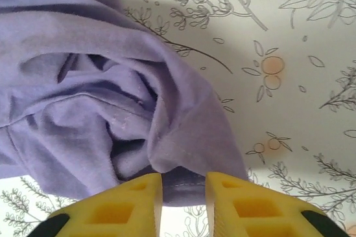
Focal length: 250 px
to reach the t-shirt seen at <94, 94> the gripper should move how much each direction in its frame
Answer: left 5.1 cm, up 0.5 cm and forward 6.4 cm
